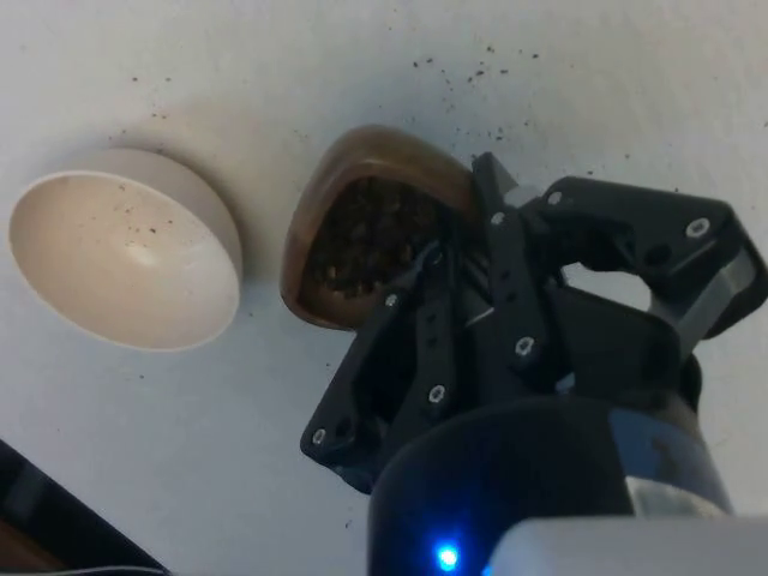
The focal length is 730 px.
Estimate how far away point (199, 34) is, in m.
0.34
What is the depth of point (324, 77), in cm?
34.7
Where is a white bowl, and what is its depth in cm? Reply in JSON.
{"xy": [121, 252], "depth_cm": 42.9}
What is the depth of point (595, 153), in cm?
35.6
